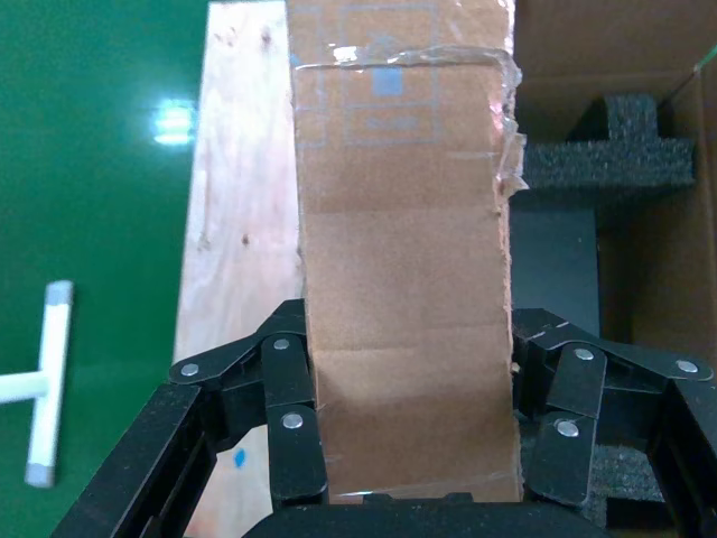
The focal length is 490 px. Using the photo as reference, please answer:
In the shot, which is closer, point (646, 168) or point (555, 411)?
point (555, 411)

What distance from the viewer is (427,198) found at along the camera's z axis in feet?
0.381

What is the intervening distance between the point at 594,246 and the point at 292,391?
668 mm

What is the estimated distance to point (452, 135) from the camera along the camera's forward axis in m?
0.115

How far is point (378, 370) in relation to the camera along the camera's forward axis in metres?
0.119

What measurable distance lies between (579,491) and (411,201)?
0.225 ft

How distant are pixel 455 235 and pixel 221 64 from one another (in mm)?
481

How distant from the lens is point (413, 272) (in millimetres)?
117

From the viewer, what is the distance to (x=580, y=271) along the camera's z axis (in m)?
0.677

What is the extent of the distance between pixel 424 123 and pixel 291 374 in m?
0.065

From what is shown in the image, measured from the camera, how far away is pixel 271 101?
50.2cm

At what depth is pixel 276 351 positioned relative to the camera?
119 mm

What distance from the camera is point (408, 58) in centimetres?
11.4

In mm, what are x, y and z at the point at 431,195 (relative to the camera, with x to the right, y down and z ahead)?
(17, -17, 116)

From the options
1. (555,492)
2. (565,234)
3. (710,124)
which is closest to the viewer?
(555,492)

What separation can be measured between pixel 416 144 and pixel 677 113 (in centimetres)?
55.9

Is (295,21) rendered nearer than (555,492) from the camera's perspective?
No

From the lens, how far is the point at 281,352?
0.118 m

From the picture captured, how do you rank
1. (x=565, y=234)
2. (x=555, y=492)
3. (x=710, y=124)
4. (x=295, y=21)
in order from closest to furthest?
(x=555, y=492), (x=295, y=21), (x=710, y=124), (x=565, y=234)

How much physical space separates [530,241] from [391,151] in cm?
61.6

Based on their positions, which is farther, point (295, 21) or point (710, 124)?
point (710, 124)

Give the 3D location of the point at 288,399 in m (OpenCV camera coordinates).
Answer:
(-0.014, 0.027, 0.100)

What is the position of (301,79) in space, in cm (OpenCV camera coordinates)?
(-1.3, -4.4, 11.4)
